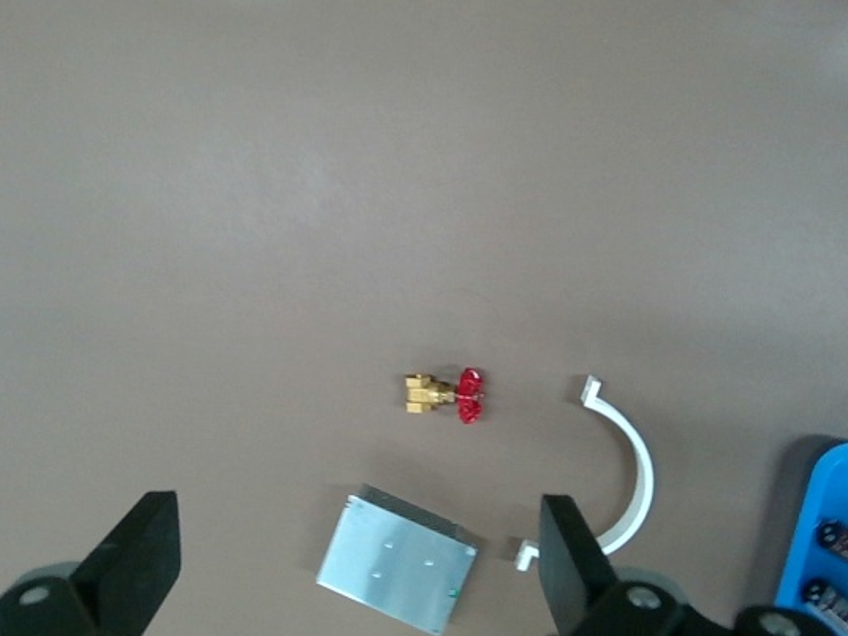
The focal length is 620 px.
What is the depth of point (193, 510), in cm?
65.0
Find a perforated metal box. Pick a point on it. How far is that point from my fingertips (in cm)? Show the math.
Where the fingertips would meet: pixel (358, 527), depth ≈ 16.4 cm
Perforated metal box: pixel (401, 559), depth ≈ 58.5 cm
Ahead = object depth − fingertip depth = 58.5 − 16.4 = 42.1 cm
Right of the fingertips ≈ 1.4 cm
Down from the fingertips ≈ 19.0 cm
Distance = √(ahead² + right² + down²) = √(42.1² + 1.4² + 19.0²) = 46.2 cm
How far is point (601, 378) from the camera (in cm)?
58.9
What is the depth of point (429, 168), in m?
0.597
